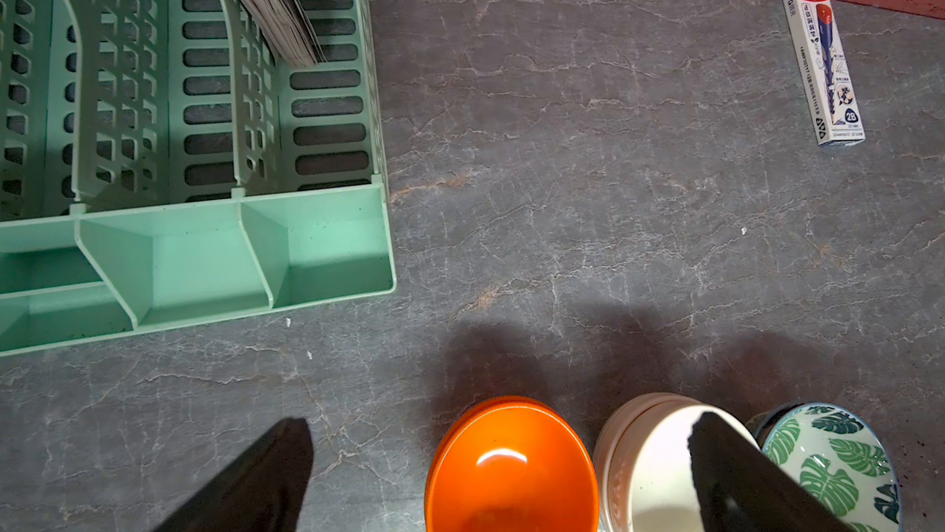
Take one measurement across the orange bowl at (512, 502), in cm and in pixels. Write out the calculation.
True size ≈ 11.0 cm
Opposite edges: (427, 480), (595, 480)
Apparent size = 595 − 427 = 168 px
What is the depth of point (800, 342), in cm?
39.0
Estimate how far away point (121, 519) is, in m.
0.264
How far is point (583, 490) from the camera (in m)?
0.263
